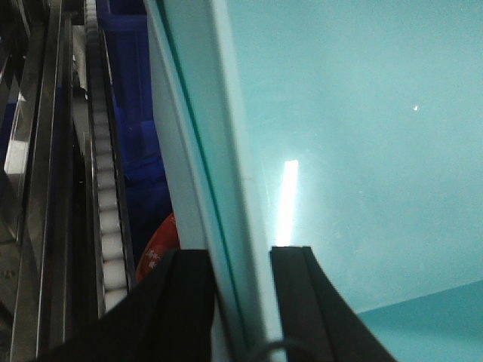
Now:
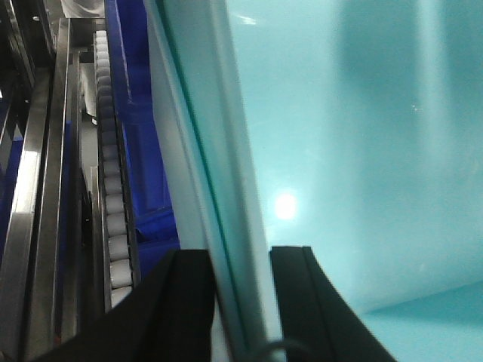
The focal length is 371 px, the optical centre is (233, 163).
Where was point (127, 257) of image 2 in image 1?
[114, 198]
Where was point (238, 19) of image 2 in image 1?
out of view
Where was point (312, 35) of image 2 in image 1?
out of view
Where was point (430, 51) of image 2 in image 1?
out of view
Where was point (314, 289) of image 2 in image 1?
on the gripper
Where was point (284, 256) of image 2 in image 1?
on the gripper
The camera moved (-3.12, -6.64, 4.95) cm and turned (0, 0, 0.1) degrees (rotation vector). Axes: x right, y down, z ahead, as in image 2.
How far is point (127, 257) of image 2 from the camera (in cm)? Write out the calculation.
Match in image 1: (114, 198)
Lens distortion: small
Without the rotation = (114, 198) rotated by (0, 0, -0.1) degrees = (114, 198)
Parallax in y = 198 − 257 = -59 px
Pixels from centre = 198 − 163 = 35 px
Depth = (focal length × move down − pixels from centre × move ahead) / parallax = (371 × (-6.64) − 35 × 4.95) / (-59) = (-2463.44 − 173.25) / (-59) = -2636.69 / (-59) = 44.7 cm
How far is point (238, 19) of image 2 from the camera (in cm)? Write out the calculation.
Match in image 1: out of view, so can't triangulate
Depth by eye ≈ 21.6 cm
